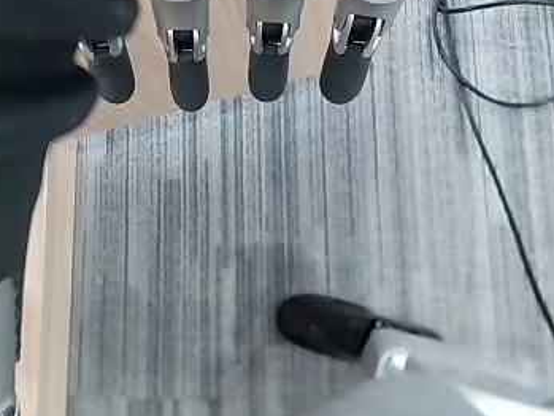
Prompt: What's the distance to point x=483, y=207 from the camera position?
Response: 24.1 in

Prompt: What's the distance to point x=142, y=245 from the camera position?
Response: 24.9 in

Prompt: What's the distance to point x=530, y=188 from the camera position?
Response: 24.1 in

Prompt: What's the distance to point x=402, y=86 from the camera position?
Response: 25.1 in

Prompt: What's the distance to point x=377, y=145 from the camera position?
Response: 24.8 in

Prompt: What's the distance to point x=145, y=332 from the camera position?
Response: 24.2 in

